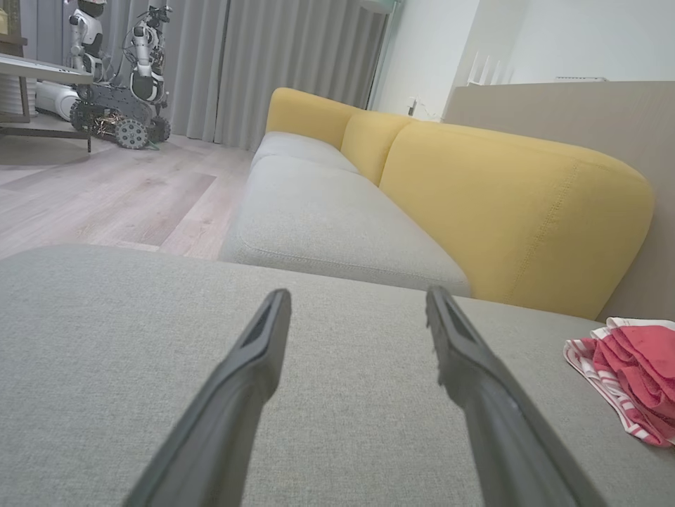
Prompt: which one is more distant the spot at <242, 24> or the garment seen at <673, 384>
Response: spot at <242, 24>

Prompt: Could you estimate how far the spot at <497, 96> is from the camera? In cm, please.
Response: 143

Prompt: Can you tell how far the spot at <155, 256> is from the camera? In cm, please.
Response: 48

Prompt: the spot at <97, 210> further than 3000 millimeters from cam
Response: Nope

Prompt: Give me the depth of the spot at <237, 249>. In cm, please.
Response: 68

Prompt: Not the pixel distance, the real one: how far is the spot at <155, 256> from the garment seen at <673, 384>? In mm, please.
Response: 635

